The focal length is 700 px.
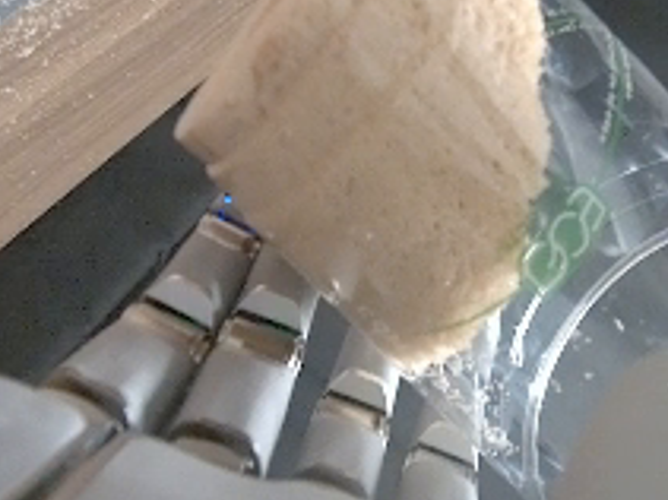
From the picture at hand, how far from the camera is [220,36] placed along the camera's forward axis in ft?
1.942

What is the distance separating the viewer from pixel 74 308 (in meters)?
0.568

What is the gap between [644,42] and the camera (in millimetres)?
845

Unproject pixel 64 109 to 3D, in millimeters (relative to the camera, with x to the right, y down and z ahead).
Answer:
(-161, -77, 462)

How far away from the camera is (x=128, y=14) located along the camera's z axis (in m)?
0.431

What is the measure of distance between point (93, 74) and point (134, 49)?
0.034 metres

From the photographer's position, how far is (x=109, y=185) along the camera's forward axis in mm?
599

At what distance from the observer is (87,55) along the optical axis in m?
0.428

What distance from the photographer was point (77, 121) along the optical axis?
1.600ft

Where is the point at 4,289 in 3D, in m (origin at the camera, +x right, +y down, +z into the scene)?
(-0.241, 0.030, 0.557)

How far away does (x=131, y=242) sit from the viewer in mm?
593
